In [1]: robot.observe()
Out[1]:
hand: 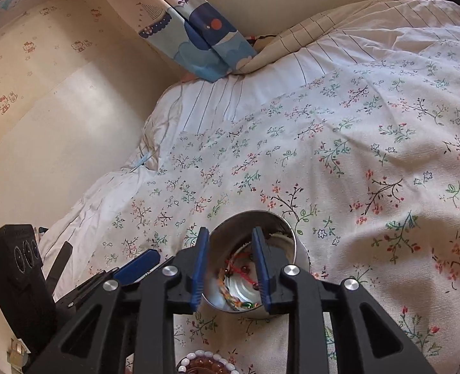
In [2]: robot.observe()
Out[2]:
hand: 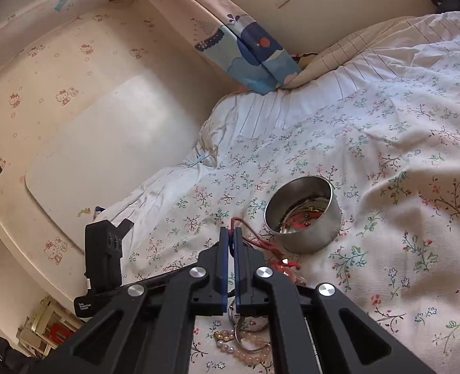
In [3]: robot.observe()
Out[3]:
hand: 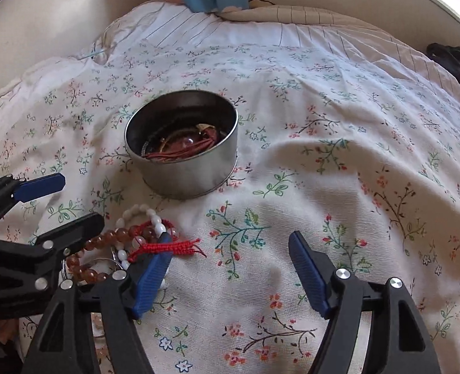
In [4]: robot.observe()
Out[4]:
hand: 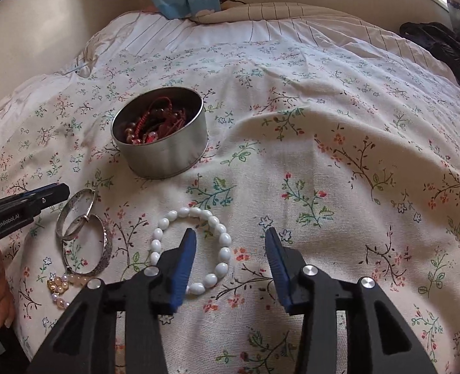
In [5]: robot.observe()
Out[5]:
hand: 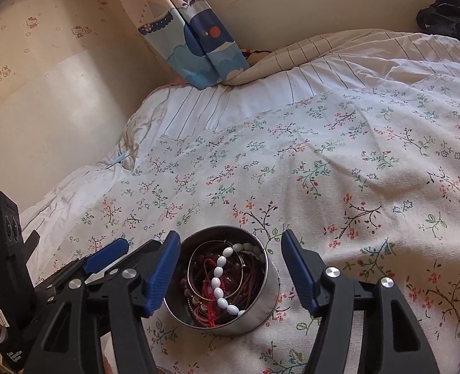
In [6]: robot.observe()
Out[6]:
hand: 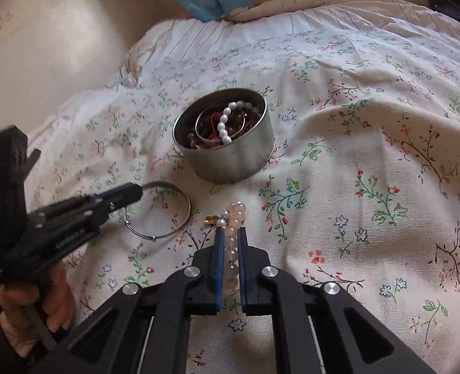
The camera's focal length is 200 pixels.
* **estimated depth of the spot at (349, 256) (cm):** 10.7
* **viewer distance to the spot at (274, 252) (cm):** 12.8
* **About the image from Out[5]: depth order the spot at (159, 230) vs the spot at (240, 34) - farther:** spot at (240, 34)
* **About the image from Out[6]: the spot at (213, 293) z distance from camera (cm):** 6.9
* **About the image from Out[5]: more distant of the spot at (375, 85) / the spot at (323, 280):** spot at (375, 85)
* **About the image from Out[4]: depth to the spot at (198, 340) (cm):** 8.4
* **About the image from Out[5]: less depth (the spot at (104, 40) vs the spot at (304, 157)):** spot at (304, 157)
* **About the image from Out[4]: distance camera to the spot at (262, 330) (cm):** 8.6
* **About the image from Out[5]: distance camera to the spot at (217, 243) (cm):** 19.1
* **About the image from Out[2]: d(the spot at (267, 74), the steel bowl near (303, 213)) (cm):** 85.0
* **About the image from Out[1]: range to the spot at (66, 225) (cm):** 45.8
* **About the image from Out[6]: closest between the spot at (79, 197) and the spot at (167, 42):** spot at (79, 197)
